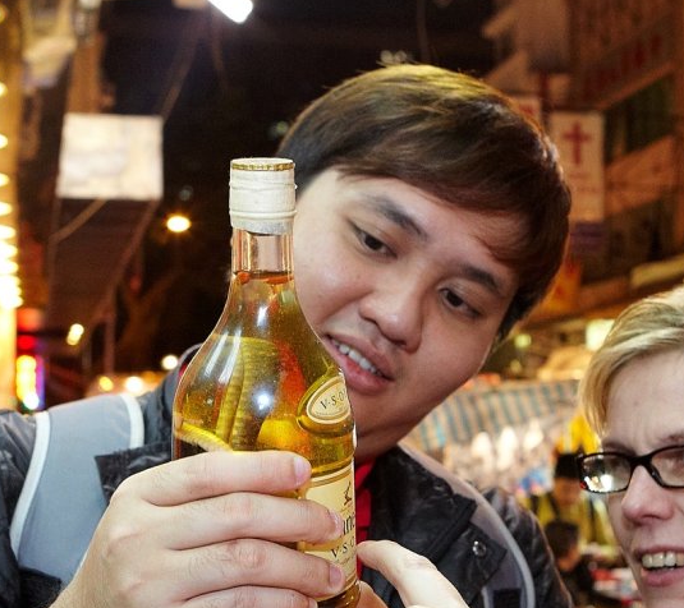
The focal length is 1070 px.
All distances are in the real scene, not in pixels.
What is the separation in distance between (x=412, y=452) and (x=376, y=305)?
2.12 feet

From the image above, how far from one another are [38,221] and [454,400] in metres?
5.69

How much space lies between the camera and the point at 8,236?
1019 centimetres

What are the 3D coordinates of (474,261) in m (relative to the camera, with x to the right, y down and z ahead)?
(0.29, -0.09, 2.35)

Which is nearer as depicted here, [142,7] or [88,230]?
[88,230]

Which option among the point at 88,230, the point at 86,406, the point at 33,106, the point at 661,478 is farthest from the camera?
the point at 88,230

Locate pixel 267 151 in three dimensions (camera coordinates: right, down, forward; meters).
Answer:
(-1.93, -3.98, 27.78)

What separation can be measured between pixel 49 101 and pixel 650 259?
17.0 m

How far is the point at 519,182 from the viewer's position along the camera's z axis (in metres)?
2.49

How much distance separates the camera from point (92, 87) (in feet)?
48.7

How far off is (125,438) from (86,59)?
1065 centimetres

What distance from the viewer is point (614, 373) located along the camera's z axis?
2.94 meters

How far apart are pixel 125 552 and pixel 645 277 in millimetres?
18965

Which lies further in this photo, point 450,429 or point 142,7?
point 142,7

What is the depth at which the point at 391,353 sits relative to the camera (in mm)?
2282

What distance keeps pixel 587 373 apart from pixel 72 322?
61.1 feet

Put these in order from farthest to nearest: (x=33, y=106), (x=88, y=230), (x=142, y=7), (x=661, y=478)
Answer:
(x=142, y=7)
(x=88, y=230)
(x=33, y=106)
(x=661, y=478)

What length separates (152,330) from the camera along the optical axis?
27.4 metres

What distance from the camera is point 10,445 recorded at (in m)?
2.03

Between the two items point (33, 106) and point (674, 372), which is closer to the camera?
point (674, 372)

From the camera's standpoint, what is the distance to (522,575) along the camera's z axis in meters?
2.54

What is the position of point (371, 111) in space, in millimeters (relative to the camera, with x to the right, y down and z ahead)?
(70, -457, 2529)

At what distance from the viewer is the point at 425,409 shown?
2465 millimetres
